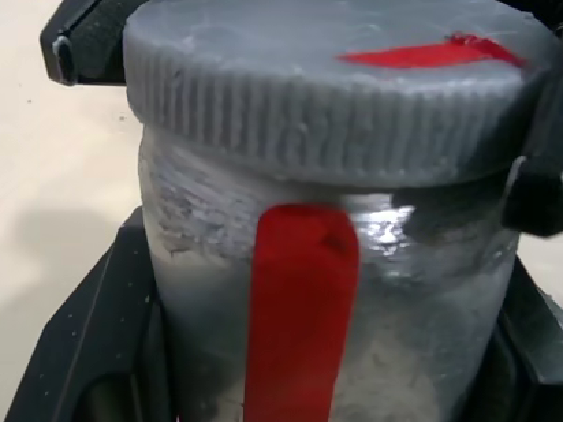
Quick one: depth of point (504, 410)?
0.063 meters

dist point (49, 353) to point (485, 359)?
0.051 meters

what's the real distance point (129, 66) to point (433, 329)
0.044 meters

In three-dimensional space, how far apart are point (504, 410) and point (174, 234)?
0.042 meters

